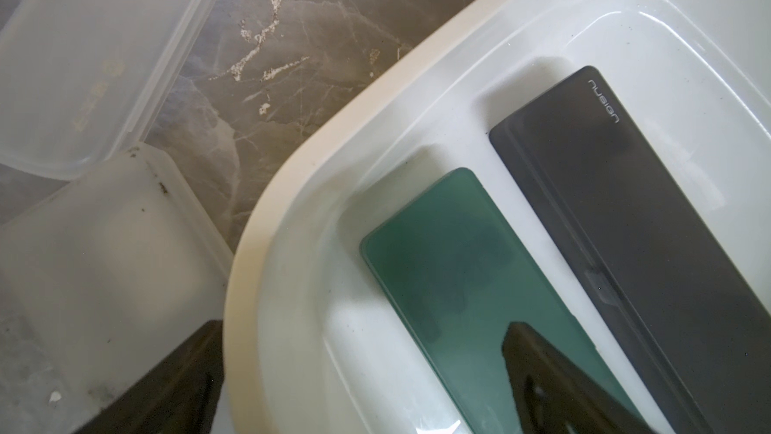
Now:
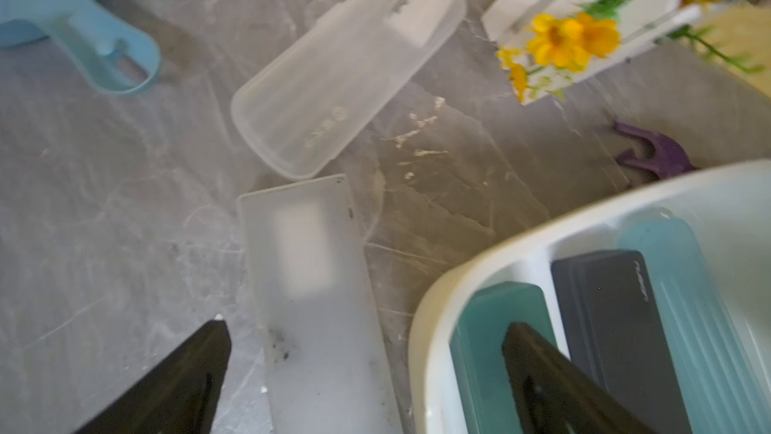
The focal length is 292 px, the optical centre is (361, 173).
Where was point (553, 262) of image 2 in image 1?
[490, 131]
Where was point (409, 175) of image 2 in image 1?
[264, 107]
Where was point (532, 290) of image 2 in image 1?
[457, 175]
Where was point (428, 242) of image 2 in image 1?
hidden
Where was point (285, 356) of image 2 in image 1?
hidden
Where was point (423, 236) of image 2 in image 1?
hidden
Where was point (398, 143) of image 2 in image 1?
[236, 75]
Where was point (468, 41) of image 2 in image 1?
out of view
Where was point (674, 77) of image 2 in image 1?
out of view
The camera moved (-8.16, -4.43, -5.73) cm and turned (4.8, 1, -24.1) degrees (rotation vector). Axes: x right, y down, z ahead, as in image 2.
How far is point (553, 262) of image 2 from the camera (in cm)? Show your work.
Match in image 1: (490, 131)
Lens distortion: small
With the camera's turn undone = (490, 131) rotated by (-4.8, -1, 24.1) degrees = (485, 210)
Disparity in x = 485 - 553 = -68 px
Pixels from centre = 485 - 361 = 124 px
Depth = (focal length * move right - pixels from centre * move ahead) / disparity = (292 * (-8.16) - 124 * (-5.73)) / (-68) = (-2382.72 - (-710.52)) / (-68) = -1672.2 / (-68) = 24.6 cm
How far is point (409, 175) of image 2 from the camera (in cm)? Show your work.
Match in image 1: (264, 107)
Lens distortion: small
With the camera's turn undone = (264, 107) rotated by (-4.8, -1, 24.1) degrees = (290, 97)
Disparity in x = 290 - 409 = -119 px
Pixels from centre = 290 - 361 = -71 px
Depth = (focal length * move right - pixels from centre * move ahead) / disparity = (292 * (-8.16) - (-71) * (-5.73)) / (-119) = (-2382.72 - 406.83) / (-119) = -2789.55 / (-119) = 23.4 cm
